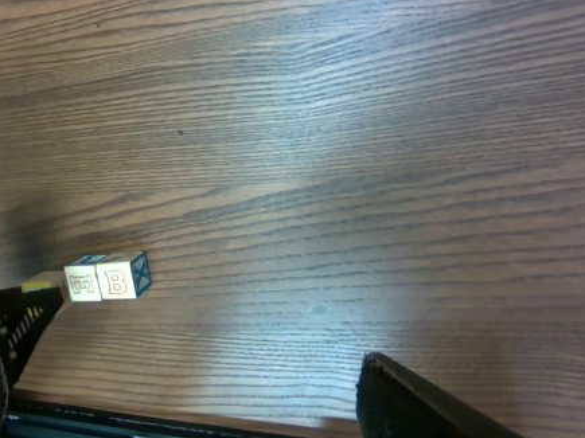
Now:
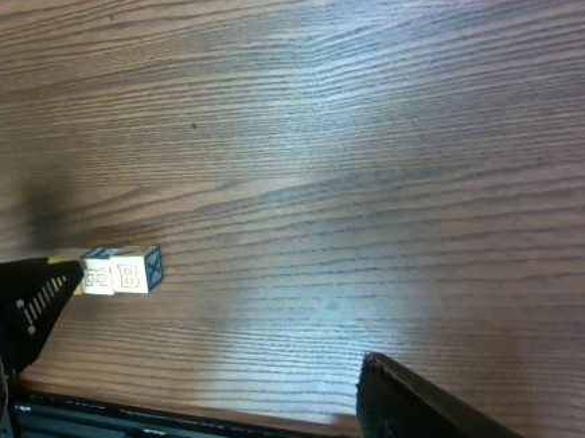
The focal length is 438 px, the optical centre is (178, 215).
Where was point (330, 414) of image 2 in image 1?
[318, 418]
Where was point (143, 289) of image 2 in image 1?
[130, 295]
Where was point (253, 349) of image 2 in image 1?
[242, 354]
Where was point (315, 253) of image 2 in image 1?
[301, 257]
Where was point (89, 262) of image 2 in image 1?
[75, 270]
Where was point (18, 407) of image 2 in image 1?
[7, 416]
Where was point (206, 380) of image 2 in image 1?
[195, 386]
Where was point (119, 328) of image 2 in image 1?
[107, 335]
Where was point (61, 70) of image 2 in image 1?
[47, 77]
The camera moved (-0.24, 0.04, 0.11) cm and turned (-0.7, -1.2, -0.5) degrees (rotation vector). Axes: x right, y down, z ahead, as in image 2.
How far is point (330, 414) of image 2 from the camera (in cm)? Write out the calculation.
Same point in image 1: (318, 418)
Lens distortion: small
Corrected for the turn = (318, 418) rotated by (0.7, 1.2, 0.5) degrees = (326, 414)
Shift in x = 326 − 330 = -4 px, too small to triangulate
Estimated depth ≈ 33.1 cm
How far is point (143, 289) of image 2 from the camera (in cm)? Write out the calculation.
Same point in image 1: (130, 295)
Lens distortion: small
Corrected for the turn = (130, 295) rotated by (0.7, 1.2, 0.5) degrees = (139, 289)
Shift in x = 139 − 143 = -4 px, too small to triangulate
Estimated depth ≈ 33.4 cm
